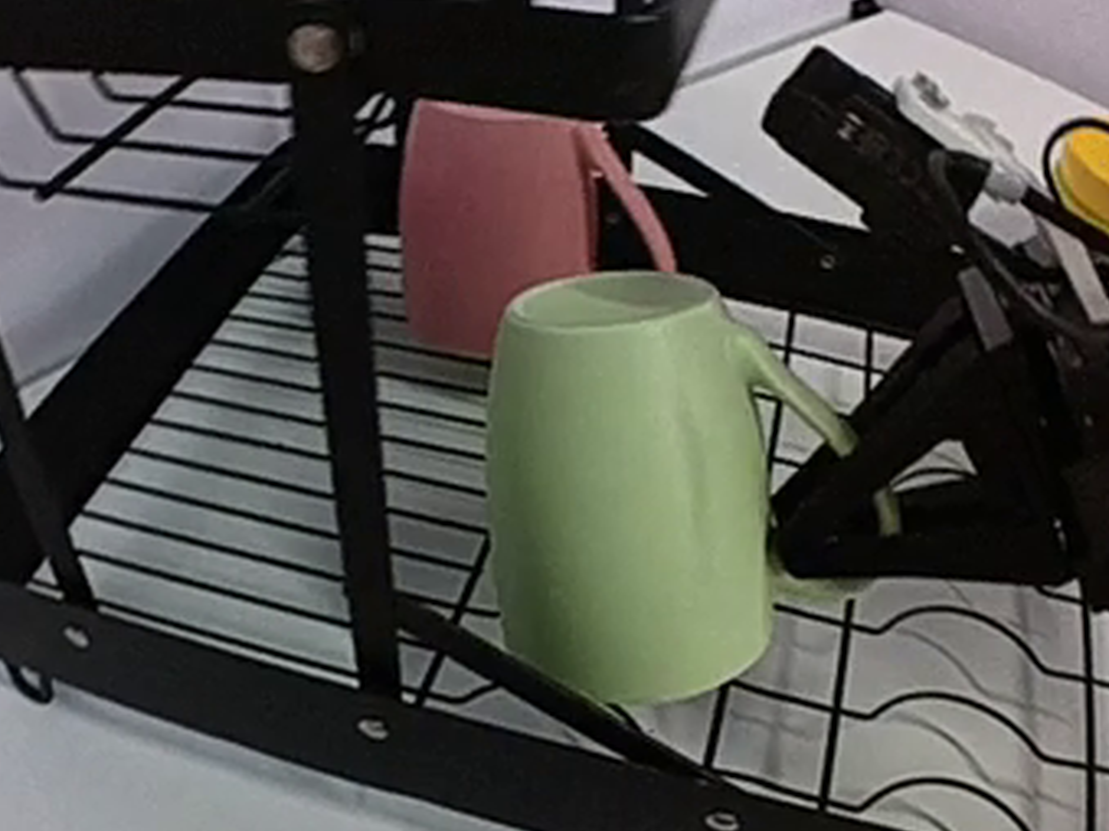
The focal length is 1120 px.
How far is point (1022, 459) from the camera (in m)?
0.239
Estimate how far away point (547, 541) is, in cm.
28.2
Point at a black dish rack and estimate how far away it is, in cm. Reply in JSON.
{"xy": [1064, 819], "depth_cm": 32.2}
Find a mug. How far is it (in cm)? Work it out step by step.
Location: (626, 469)
Edge pixels: (672, 276), (672, 698)
Apparent size = 698 − 276 = 422 px
Physical size ≈ 11.0 cm
Depth = focal length × physical size ÷ apparent size = 1120 × 11.0 ÷ 422 = 29.2 cm
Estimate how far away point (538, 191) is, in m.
0.399
